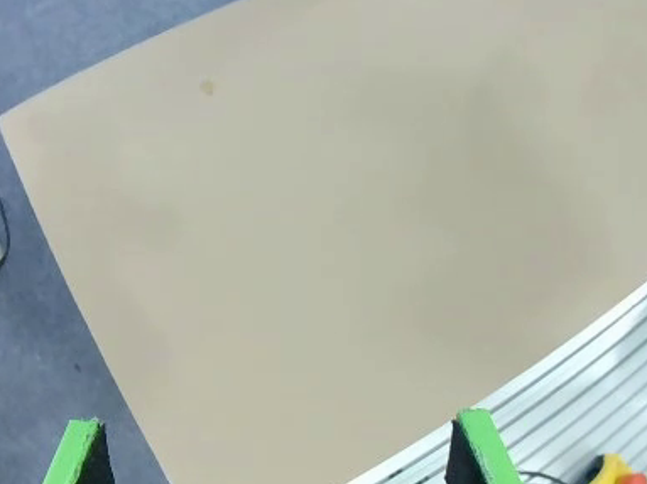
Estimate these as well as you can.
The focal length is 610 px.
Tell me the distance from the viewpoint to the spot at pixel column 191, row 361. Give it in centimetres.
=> 66.5 cm
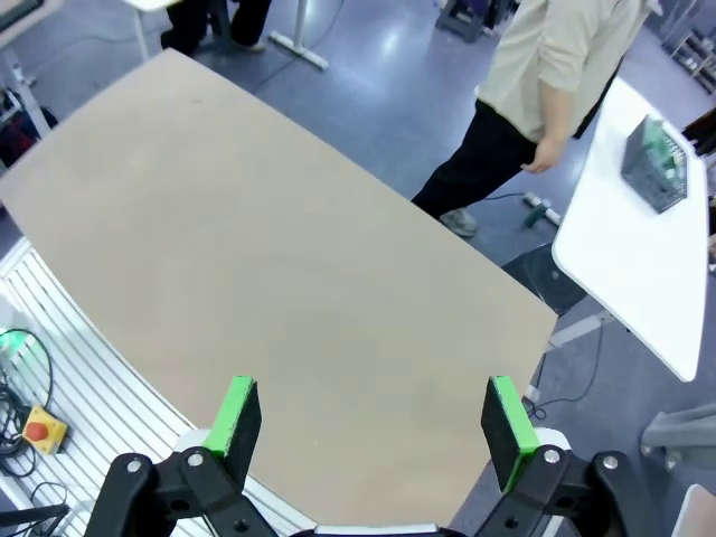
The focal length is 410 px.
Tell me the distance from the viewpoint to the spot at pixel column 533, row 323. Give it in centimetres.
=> 78.4 cm
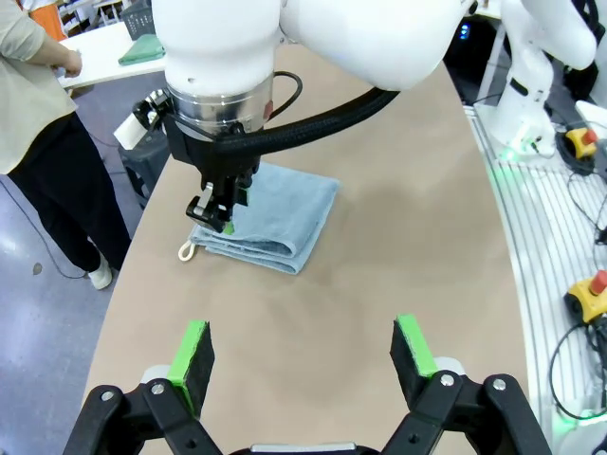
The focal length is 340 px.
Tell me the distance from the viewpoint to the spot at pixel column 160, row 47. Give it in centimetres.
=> 87.3 cm
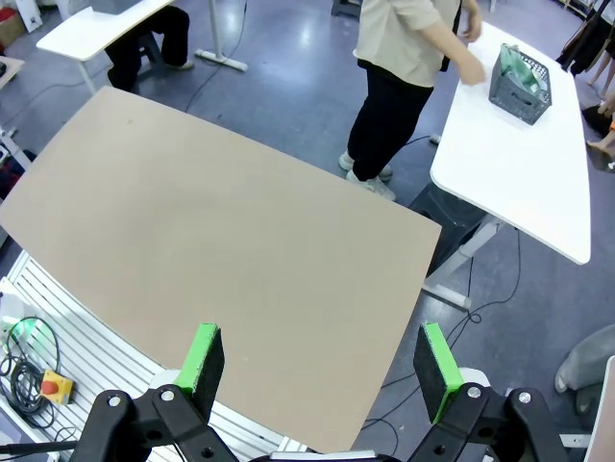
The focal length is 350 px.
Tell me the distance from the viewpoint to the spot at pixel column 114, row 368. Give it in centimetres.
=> 76.9 cm
